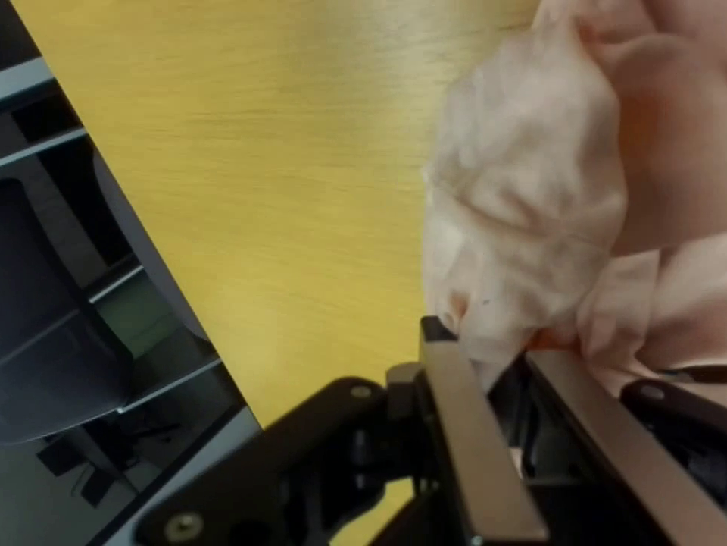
Query: Between the surface at (86, 263) and the surface at (42, 520), what's the distance? Measure in meters. Roughly is fine. Digits only.
Result: 2.0
Query: How much extra distance from the camera does the surface at (42, 520) have compared with the surface at (370, 70)? Measure in meters. Roughly is fine. Digits only.
Result: 3.5
Query: How far does the surface at (42, 480) lie from the point of view of this shot? Measure in meters. Roughly is fine. Digits only.
Result: 3.7
Query: What's the range from the camera to the surface at (32, 516)? Measure in meters. Roughly is fine. Digits only.
Result: 3.7
Query: Is the camera more than 1 metre away from the surface at (123, 282)?
Result: yes
Query: Tell me how far it is between the surface at (123, 282) and the surface at (32, 516). Measure in meters. Roughly is fine. Digits only.
Result: 2.5
